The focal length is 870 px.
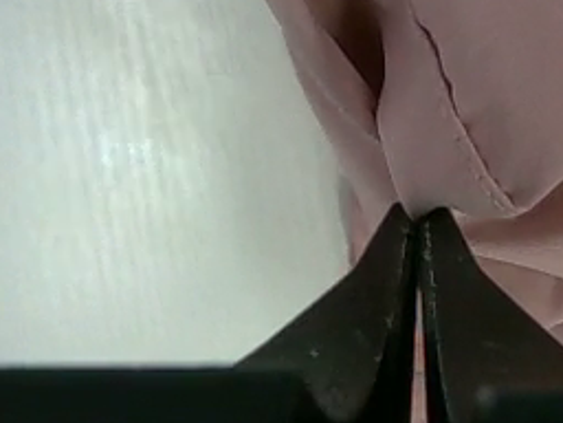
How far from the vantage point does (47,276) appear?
259mm

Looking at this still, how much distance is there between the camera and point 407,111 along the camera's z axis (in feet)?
0.465

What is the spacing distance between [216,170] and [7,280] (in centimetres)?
6.6

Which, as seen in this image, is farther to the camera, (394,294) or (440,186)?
(440,186)

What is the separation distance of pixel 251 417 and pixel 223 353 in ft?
0.766

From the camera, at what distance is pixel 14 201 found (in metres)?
0.252

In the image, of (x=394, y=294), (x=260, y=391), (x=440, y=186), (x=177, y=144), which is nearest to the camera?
(x=260, y=391)

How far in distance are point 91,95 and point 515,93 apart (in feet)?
0.467

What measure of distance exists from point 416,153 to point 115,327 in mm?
147

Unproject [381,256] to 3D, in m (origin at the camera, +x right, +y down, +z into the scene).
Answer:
(0.013, 0.006, 0.114)

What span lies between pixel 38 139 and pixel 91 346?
0.062 meters

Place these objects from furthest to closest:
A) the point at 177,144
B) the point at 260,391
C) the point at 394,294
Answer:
the point at 177,144 > the point at 394,294 > the point at 260,391

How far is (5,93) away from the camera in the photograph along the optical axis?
9.58 inches

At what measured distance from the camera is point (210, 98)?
24.3 cm

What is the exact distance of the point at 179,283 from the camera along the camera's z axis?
0.259 m

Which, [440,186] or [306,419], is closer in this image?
[306,419]

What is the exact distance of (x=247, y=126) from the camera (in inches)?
9.66

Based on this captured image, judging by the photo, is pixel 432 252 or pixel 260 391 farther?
pixel 432 252

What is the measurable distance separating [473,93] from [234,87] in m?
0.117

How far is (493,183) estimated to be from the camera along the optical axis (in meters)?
0.132

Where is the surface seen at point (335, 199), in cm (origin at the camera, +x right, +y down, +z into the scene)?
(1.6, -0.4, 25.1)

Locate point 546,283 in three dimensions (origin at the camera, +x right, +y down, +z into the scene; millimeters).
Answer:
(51, 14, 164)

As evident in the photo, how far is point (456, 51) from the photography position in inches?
5.35
